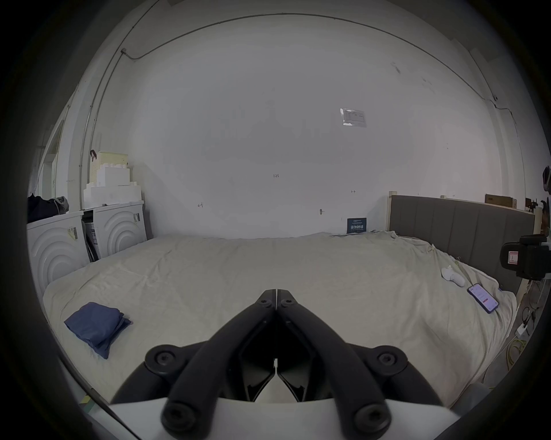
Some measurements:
Prompt: Tell me: pixel <191, 287> or pixel <373, 235>, which is nearer the camera?
Response: pixel <191, 287>

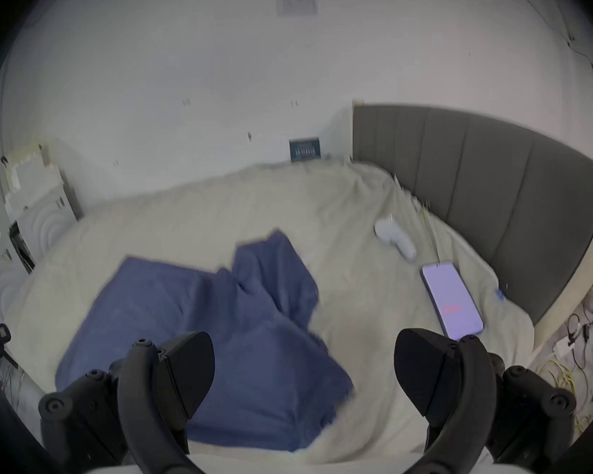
Prompt: Tell me: pixel <341, 374> or pixel <389, 171>, which is nearer the camera?
Response: pixel <341, 374>

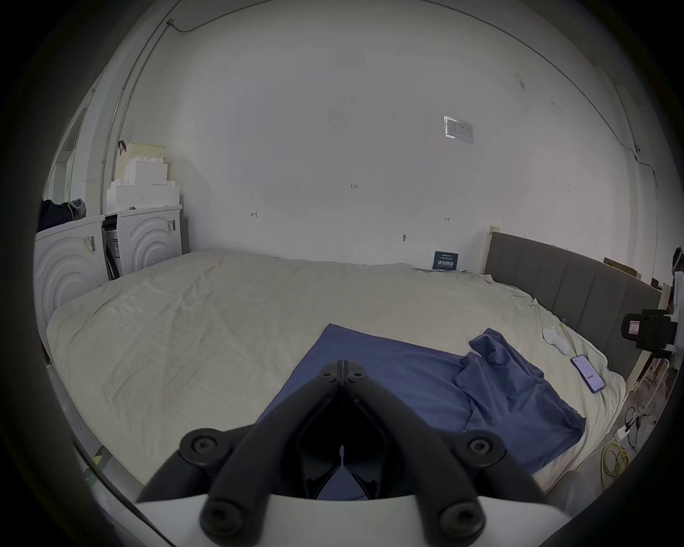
Prompt: Tell me: pixel <272, 369> or pixel <190, 165>, which is nearer the camera?
Response: pixel <272, 369>

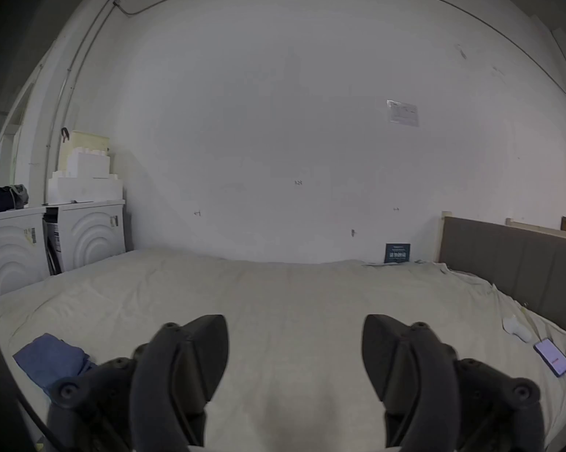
Prompt: Tell me: pixel <383, 286> or pixel <338, 206>, which is nearer the camera?
Response: pixel <383, 286>

